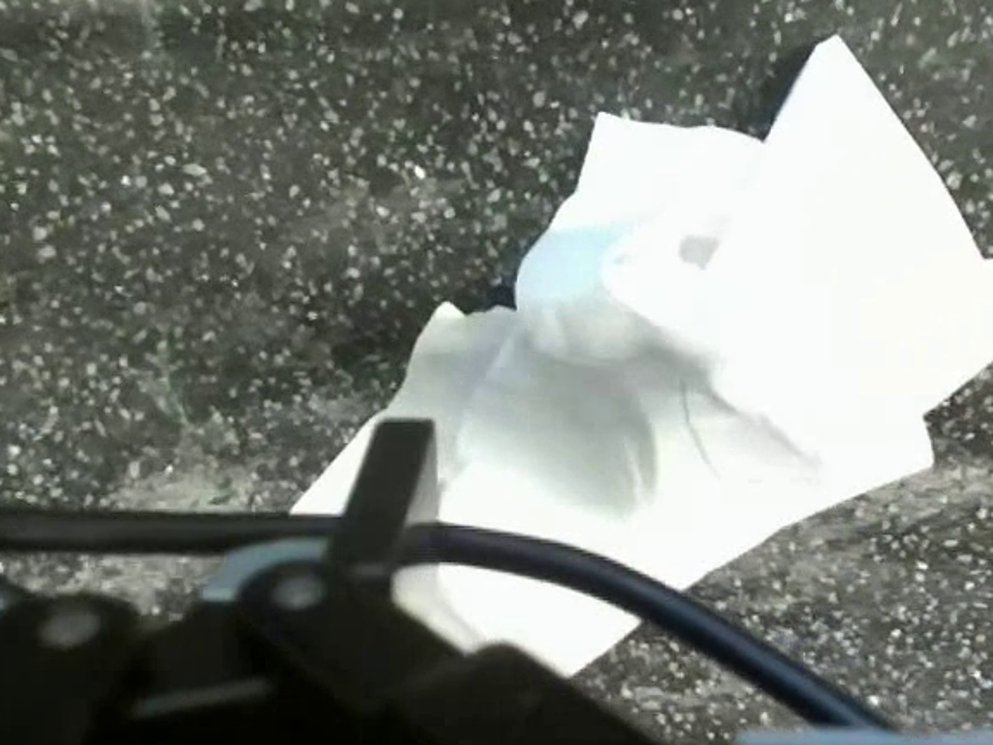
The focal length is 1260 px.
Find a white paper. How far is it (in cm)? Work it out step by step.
Position in the image: (761, 294)
Edges: (590, 141), (783, 527)
Apparent span = sqrt((783 - 590)^2 + (527 - 141)^2) = 432 px
Real span ≈ 9.4 cm
Distance = focal length * real span / apparent span = 1260 * 9.4 / 432 = 27.4 cm
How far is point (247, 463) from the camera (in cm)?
28.7
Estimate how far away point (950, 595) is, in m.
0.305
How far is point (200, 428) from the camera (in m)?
0.284
